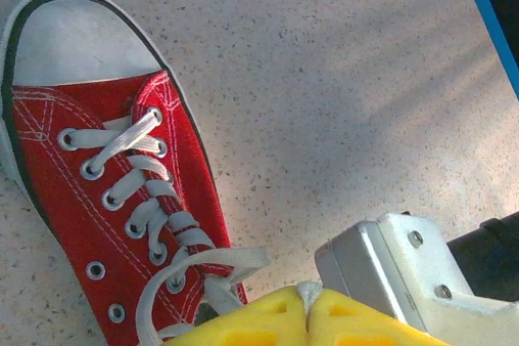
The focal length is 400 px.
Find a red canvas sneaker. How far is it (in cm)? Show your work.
Location: (99, 141)
Edge pixels: (37, 208), (193, 121)
Size in pixels = √((193 - 37)² + (208 - 121)²) = 179 px
Physical size ≈ 8.2 cm
Depth = focal length · physical size / size in pixels = 400 · 8.2 / 179 = 18.3 cm
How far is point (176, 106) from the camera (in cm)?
20.6
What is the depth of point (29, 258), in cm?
18.5
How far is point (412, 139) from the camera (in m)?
0.400
